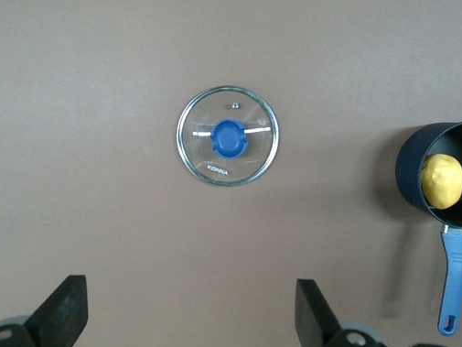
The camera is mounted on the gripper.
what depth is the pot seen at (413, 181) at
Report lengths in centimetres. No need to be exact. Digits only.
56
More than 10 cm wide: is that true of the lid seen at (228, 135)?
Yep
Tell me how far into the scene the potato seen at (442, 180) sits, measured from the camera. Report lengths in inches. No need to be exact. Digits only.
22
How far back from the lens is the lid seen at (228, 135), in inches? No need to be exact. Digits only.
22
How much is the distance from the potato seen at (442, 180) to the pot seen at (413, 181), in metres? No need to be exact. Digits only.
0.05
